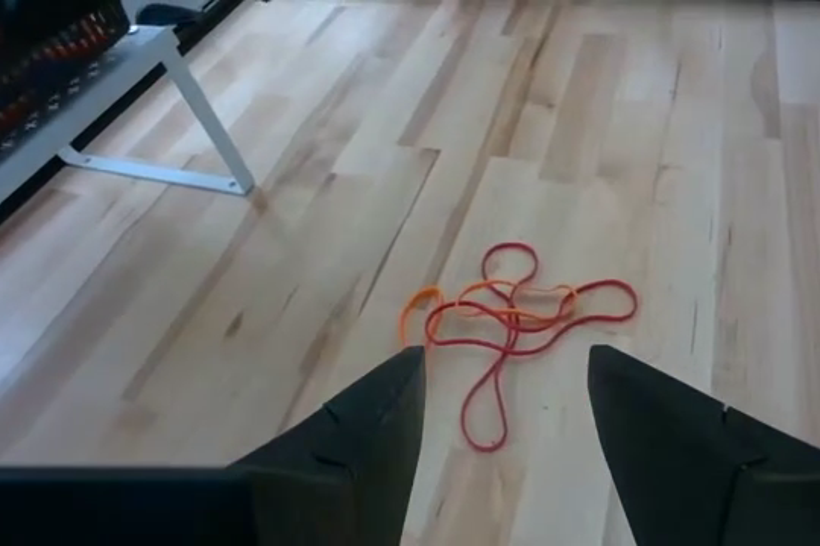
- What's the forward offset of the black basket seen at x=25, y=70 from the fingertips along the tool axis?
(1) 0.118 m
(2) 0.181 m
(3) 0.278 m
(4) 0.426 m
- 2
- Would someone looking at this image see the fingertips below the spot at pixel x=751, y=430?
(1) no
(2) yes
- 1
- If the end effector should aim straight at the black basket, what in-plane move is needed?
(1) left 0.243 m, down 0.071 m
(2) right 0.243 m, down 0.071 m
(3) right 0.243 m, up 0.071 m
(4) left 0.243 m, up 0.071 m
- 4
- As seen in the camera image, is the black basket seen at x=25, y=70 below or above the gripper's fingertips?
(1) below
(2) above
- 2
